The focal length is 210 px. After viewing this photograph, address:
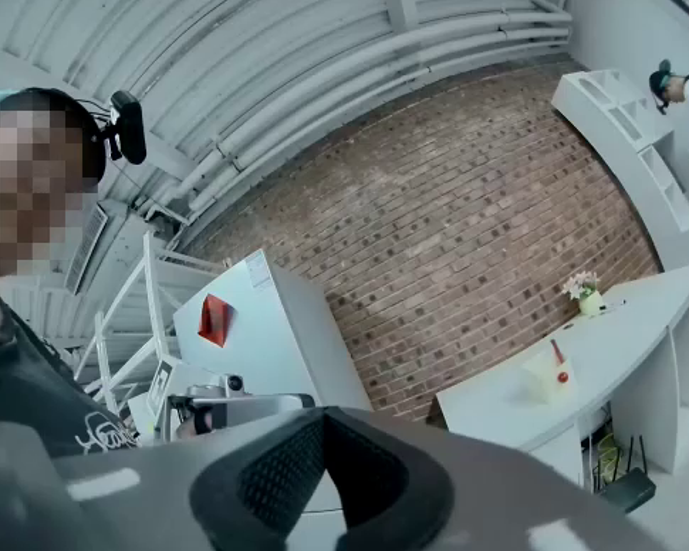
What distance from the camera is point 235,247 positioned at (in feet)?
4.98

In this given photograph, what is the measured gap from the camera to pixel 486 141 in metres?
1.16

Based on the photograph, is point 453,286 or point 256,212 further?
point 256,212

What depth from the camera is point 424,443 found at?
6.4cm

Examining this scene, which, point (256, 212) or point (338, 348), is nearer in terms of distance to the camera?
point (338, 348)

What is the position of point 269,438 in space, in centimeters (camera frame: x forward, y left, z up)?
(6.8, 2.9, -6.4)

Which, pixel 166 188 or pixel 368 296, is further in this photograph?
pixel 166 188

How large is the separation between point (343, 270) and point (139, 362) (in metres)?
1.18

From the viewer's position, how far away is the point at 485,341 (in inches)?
37.46

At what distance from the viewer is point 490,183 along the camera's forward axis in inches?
43.43

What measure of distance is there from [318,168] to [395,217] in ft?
2.19

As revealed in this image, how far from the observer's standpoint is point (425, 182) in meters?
1.21

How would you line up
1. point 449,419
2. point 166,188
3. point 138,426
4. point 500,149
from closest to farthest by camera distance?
point 449,419 < point 138,426 < point 500,149 < point 166,188

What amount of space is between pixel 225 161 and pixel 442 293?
1628 millimetres

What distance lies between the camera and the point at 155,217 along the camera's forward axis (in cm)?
142.3

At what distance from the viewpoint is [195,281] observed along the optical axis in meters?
1.17

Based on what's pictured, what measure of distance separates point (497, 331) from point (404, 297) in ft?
1.67

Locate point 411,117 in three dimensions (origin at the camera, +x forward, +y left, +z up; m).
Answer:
(1.338, -0.479, 1.112)

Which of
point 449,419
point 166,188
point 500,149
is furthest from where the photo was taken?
point 166,188

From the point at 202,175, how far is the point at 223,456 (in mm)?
1657

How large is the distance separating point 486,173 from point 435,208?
40.1 centimetres

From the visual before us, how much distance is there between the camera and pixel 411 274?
1126mm

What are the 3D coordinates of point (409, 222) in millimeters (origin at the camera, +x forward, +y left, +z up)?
(1188, -365, 300)
